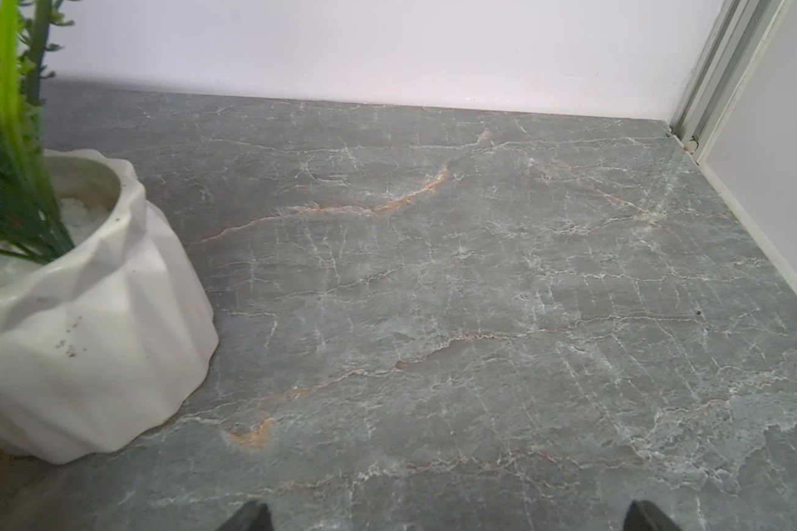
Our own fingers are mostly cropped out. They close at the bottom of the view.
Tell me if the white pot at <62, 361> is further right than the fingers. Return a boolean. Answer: false
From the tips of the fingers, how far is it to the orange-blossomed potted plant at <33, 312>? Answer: I estimate 5.3 in.
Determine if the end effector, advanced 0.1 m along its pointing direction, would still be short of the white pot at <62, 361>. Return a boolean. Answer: false
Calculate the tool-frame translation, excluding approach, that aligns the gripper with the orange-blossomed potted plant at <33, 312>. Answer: Shift 4.9 in to the left and 1.1 in up.
